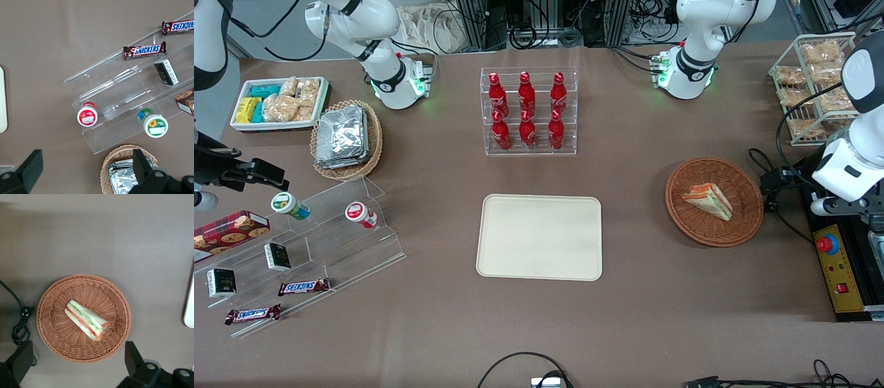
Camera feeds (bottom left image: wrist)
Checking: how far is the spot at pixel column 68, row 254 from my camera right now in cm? 49.5
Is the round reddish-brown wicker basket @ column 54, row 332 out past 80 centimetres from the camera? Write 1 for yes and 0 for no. 0
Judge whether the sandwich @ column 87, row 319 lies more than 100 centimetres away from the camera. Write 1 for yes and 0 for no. 0
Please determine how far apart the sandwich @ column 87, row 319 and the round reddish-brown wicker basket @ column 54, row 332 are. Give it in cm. 15.3
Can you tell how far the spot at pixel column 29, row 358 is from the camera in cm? 13.8
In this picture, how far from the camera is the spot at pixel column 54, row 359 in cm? 56.3
